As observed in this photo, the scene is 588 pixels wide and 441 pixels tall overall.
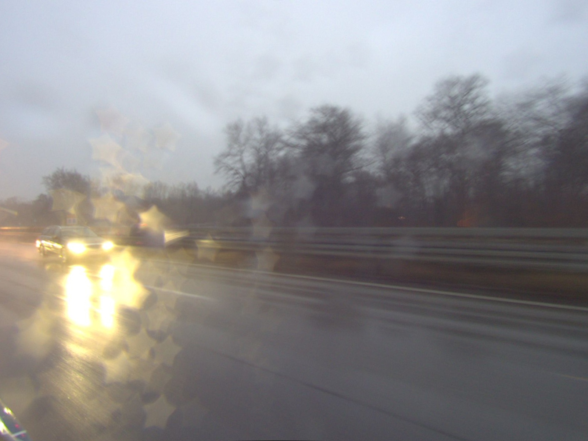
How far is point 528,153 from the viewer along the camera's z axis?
31.9m

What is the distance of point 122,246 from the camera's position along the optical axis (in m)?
21.0

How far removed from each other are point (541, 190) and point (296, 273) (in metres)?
25.2

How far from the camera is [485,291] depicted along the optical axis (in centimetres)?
806

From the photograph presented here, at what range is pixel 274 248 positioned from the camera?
1277 centimetres

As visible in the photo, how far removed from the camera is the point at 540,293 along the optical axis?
7.38 m

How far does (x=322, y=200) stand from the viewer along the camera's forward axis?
50632mm

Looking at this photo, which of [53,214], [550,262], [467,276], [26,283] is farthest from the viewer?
[53,214]

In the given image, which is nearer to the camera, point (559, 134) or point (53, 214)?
point (559, 134)

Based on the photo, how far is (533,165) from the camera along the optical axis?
2968 cm

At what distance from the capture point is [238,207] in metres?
69.2

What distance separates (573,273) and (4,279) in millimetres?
14181

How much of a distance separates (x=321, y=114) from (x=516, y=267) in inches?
348

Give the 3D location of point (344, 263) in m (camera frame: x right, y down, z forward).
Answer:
(1.45, 1.20, 10.62)

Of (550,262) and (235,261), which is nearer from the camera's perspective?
(550,262)

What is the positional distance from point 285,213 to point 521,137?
80.4 feet

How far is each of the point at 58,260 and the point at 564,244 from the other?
1809 cm

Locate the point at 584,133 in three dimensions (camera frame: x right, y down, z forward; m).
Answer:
(22.48, -6.59, 29.35)

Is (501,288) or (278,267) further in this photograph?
(278,267)

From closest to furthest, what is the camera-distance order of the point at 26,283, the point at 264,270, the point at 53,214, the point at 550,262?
the point at 550,262 < the point at 26,283 < the point at 264,270 < the point at 53,214

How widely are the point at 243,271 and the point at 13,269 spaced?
849 cm

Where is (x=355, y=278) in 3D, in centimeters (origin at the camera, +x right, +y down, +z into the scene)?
(166, 152, 998)

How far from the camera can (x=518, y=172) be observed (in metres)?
31.9
